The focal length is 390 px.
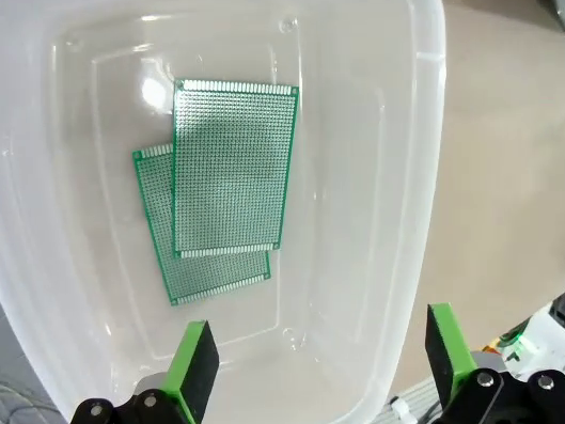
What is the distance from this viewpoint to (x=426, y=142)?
187 millimetres

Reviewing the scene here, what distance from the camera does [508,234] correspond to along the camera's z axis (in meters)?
0.435

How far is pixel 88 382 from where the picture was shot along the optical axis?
20.5 cm

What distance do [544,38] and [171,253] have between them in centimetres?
43.8

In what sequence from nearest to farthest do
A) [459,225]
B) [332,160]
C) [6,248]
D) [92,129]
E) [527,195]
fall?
[6,248]
[92,129]
[332,160]
[459,225]
[527,195]

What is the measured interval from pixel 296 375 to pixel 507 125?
330 millimetres

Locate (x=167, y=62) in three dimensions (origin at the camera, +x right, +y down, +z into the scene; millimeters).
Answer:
(-69, -90, 214)

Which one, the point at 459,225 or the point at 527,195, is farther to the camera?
the point at 527,195

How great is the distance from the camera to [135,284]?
26.2 centimetres

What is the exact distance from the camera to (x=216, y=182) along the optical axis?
10.09 inches

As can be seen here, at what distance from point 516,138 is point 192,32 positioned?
35.1 centimetres

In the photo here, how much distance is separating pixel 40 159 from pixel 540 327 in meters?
1.069

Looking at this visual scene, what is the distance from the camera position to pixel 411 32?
0.169 m

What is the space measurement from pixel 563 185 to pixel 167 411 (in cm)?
57.9

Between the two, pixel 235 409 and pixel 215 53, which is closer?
pixel 215 53

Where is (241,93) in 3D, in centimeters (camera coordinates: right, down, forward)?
(-2.6, -7.6, 23.9)

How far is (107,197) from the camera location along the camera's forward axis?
23.1cm

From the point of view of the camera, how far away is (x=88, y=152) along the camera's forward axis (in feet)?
0.706

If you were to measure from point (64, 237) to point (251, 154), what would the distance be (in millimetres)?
139

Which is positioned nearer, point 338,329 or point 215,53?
point 215,53

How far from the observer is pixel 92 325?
25.9 cm

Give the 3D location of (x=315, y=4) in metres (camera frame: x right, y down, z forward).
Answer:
(0.022, -0.137, 0.231)

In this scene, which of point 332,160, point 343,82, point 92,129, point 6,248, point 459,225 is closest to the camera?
point 6,248
